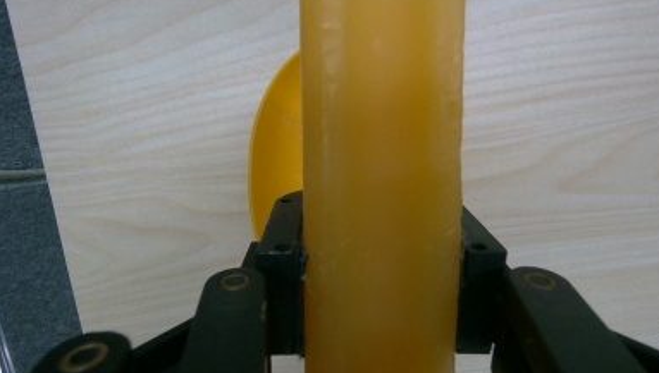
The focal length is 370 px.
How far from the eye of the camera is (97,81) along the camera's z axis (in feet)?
0.643

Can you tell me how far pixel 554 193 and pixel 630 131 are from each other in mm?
53

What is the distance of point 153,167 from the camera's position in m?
0.201

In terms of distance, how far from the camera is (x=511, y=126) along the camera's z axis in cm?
20.1

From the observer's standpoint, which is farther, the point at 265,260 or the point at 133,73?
the point at 133,73

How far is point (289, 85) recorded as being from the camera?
0.500 feet

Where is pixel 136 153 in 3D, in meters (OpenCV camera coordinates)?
(-0.103, -0.017, 0.200)

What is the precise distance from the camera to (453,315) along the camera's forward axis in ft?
0.250

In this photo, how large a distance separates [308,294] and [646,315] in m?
0.242

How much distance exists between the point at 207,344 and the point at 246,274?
0.020 meters

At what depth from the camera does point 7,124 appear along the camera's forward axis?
2.433ft

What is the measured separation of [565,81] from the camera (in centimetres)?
19.9

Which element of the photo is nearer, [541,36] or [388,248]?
[388,248]

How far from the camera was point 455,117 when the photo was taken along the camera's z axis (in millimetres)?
71

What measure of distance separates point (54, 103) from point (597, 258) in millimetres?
311

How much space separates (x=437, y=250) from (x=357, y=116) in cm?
3.0

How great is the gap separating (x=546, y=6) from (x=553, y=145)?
0.073 m

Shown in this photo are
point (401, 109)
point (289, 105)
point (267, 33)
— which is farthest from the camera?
point (267, 33)

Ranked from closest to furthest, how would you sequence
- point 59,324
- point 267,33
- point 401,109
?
point 401,109, point 267,33, point 59,324

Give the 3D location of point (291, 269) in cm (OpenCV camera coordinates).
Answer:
(-0.8, 1.7, 7.6)

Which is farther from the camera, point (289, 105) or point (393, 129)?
point (289, 105)

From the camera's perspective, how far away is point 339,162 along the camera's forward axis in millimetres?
70

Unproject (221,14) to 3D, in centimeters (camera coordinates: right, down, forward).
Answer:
(-5.6, -8.8, 19.4)
